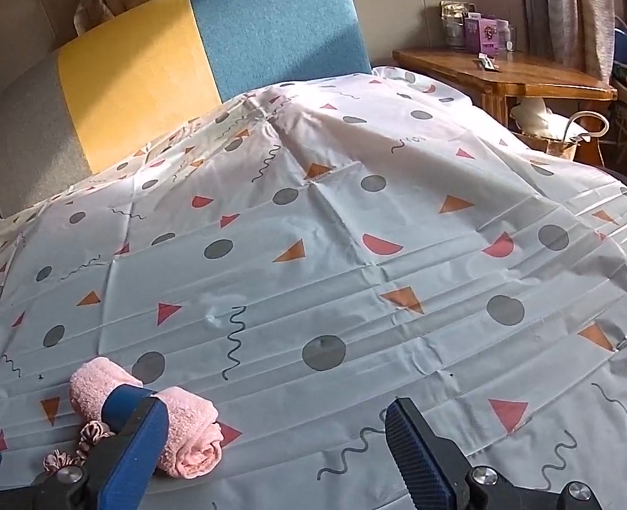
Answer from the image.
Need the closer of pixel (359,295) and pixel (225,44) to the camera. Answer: pixel (359,295)
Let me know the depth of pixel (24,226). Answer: 0.549 m
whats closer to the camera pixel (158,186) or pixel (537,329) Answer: pixel (537,329)
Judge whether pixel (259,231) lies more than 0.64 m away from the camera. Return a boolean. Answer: false
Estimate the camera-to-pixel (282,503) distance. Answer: 0.165 m
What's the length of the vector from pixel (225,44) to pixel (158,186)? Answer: 0.434 m
